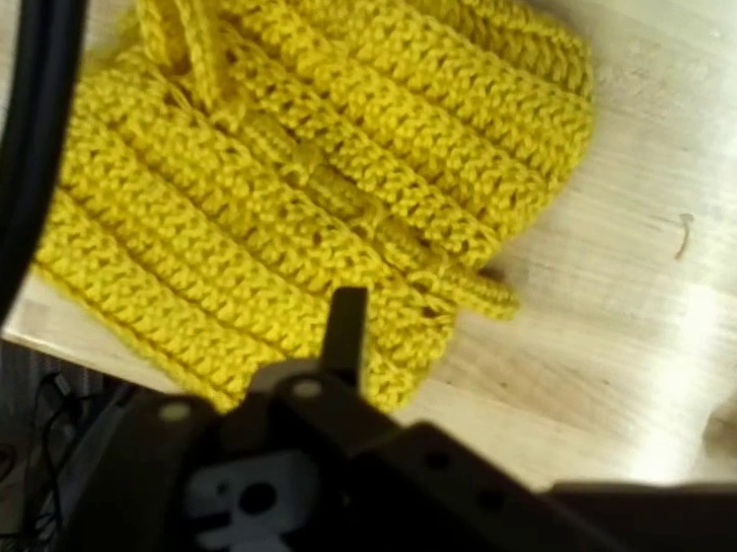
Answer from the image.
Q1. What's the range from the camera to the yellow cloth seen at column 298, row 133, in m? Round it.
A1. 0.26m

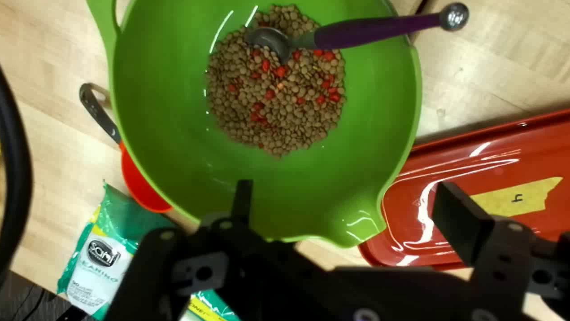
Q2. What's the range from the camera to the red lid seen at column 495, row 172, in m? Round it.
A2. 0.26m

